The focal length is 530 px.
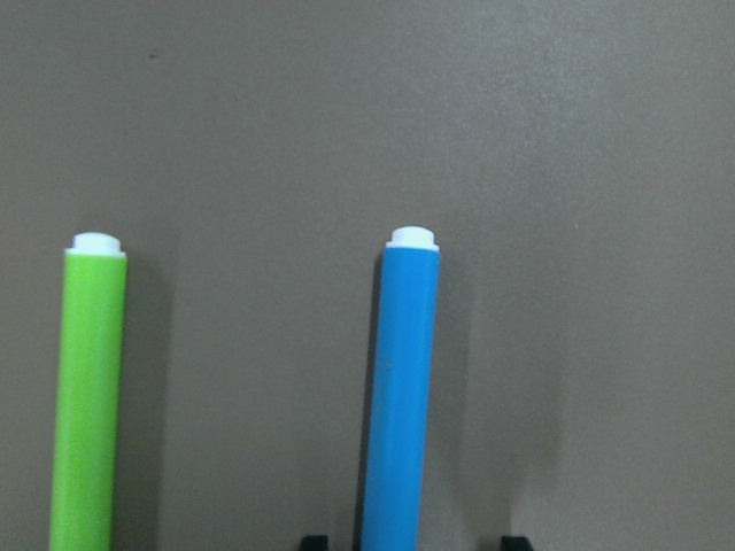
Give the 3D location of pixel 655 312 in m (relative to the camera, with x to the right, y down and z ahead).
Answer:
(0.086, 0.012, 0.157)

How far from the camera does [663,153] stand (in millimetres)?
159

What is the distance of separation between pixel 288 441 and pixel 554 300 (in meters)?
0.088

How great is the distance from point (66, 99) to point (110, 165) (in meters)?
0.024

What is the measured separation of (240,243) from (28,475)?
9.0 cm

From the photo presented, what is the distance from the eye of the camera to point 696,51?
0.524ft

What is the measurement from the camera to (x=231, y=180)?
155mm

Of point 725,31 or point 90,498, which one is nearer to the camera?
point 90,498

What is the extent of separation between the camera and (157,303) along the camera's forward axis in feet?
0.505

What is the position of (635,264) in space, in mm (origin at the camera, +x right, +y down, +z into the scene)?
(80, -3, 158)

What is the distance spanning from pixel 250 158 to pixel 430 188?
0.053 meters

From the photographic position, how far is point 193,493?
0.153 m

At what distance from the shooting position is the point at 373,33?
158 mm

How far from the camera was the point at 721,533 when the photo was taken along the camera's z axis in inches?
6.15

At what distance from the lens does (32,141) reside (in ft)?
0.506

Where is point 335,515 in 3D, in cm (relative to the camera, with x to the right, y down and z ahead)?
(-0.9, 7.0, 15.3)

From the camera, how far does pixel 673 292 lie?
0.517ft

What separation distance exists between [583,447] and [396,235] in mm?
83

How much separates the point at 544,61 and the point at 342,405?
0.119 m
